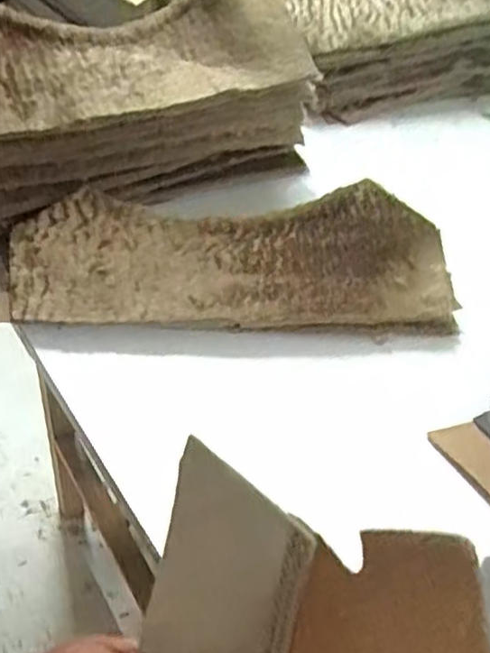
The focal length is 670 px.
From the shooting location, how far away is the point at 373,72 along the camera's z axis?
828 mm

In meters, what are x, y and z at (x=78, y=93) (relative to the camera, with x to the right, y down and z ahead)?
(-0.134, -0.187, 0.544)

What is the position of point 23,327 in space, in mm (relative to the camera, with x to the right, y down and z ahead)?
(-162, 1, 488)

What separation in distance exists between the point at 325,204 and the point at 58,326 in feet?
0.784

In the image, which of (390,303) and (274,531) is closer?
(274,531)

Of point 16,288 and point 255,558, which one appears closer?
point 255,558

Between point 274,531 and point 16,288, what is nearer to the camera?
point 274,531

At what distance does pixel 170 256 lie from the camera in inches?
20.82

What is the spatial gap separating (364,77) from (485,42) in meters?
0.204

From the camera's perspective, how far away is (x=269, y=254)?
1.761 ft

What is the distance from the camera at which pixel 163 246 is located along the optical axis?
1.755 feet

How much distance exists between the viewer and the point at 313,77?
63.3 cm

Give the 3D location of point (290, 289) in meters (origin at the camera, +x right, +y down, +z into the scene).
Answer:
(0.035, -0.028, 0.515)

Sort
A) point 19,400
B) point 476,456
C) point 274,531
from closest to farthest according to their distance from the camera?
point 274,531, point 476,456, point 19,400

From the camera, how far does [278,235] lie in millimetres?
549

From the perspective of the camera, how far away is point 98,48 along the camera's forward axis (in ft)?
1.934

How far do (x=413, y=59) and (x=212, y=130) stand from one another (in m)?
0.384

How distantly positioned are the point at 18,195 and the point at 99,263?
0.091 m

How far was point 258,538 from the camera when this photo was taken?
168 millimetres

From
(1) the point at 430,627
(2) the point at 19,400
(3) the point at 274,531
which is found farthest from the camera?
(2) the point at 19,400

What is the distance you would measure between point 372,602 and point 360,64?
766mm

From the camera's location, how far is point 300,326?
19.84 inches

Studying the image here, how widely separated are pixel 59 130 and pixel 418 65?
0.522 m
